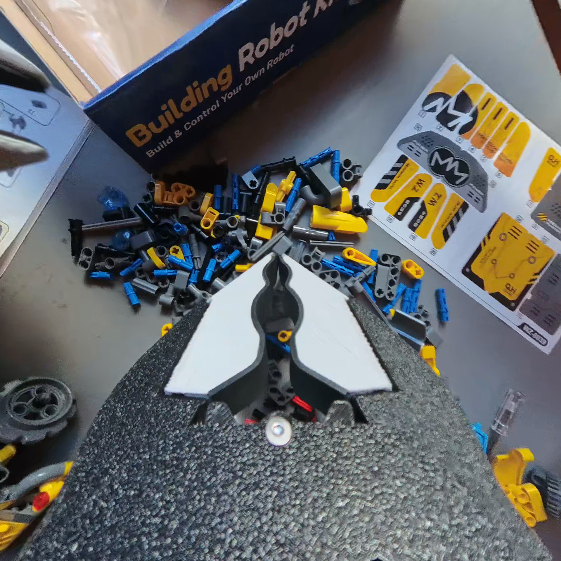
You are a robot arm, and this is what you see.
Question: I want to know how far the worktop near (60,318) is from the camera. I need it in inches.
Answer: 6.2in

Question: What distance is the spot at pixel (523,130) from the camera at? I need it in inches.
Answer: 6.8in

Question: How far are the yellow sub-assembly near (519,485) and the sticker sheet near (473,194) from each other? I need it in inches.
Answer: 8.4in

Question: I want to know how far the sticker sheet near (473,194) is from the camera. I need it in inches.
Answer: 6.7in

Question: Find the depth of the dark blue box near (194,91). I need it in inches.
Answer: 4.7in

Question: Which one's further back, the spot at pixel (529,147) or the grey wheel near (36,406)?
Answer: The spot at pixel (529,147)

